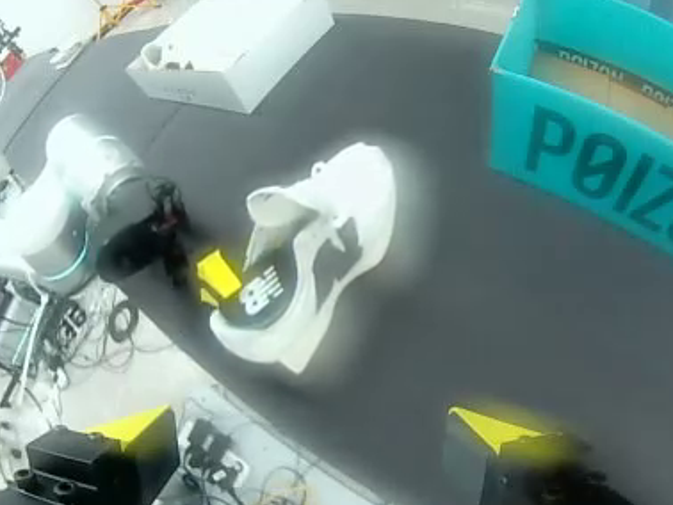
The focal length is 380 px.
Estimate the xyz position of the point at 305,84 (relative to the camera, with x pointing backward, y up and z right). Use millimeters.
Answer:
(-611, 295, -51)

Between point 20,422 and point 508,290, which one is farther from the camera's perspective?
point 20,422

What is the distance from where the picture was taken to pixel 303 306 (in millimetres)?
337

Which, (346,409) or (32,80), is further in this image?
(32,80)

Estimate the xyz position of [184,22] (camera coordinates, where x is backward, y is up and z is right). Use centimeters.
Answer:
(-72.5, 56.1, -35.2)

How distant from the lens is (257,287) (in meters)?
0.347

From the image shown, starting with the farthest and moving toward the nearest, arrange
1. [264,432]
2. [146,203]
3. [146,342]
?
[146,342]
[264,432]
[146,203]

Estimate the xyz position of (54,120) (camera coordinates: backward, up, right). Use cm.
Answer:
(-100.9, 50.1, -99.6)

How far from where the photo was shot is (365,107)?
0.546 metres

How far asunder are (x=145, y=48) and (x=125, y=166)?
503 millimetres

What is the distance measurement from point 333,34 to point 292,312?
591 mm

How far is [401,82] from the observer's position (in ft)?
1.813

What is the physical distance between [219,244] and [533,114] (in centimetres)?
42.8

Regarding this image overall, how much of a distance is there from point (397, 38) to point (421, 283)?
18.71 inches

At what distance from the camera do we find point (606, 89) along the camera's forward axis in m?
0.433

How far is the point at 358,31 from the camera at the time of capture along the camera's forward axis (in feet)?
2.124

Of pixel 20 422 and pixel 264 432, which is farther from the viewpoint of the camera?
pixel 20 422

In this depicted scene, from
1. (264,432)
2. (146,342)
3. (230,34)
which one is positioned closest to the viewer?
(230,34)

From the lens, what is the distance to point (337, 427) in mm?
366

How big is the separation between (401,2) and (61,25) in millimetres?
3869

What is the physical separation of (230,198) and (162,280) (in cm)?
15.9

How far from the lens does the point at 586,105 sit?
273 millimetres

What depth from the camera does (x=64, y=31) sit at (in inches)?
118.03
